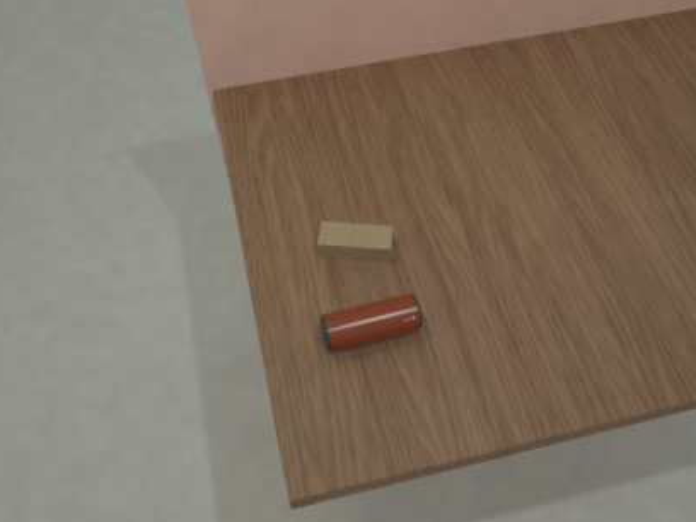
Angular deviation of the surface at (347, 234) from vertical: 90 degrees
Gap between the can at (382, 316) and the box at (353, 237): 3 inches
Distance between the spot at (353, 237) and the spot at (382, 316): 6 inches
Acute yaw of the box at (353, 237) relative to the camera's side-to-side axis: 7 degrees
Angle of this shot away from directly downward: 37 degrees
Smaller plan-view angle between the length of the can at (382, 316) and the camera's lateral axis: 15 degrees
